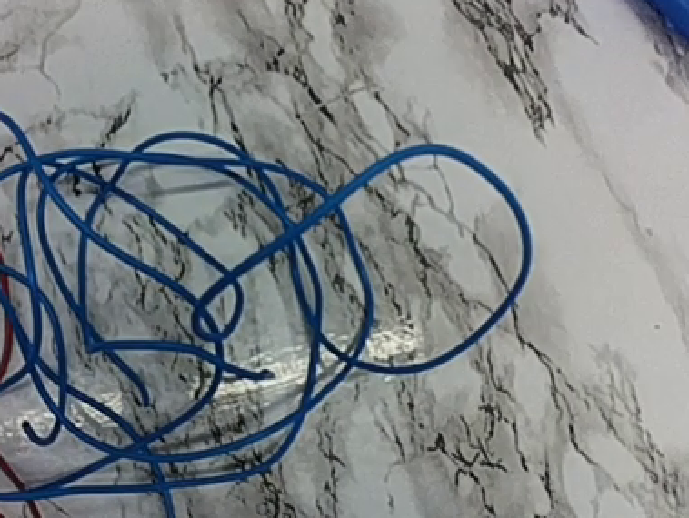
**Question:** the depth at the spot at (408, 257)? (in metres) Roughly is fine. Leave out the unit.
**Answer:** 0.18

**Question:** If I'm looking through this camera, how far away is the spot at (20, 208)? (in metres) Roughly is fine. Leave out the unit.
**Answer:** 0.15

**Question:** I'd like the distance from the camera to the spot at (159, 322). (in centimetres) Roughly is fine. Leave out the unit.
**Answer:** 16

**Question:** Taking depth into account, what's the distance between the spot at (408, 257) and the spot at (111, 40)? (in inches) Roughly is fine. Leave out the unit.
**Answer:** 4

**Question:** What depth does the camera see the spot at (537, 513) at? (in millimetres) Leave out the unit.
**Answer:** 178

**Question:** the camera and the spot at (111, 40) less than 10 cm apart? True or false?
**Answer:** false

